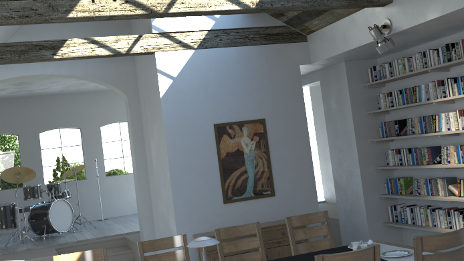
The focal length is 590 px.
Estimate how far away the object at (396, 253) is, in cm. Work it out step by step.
Opposite edges: (380, 254), (412, 253)
True size ≈ 24.9 cm
Size in the image = √((412 - 380)² + (254 - 253)²) = 32 px
Depth = focal length × true size / size in the image = 590 × 24.9 / 32 = 459.1 cm
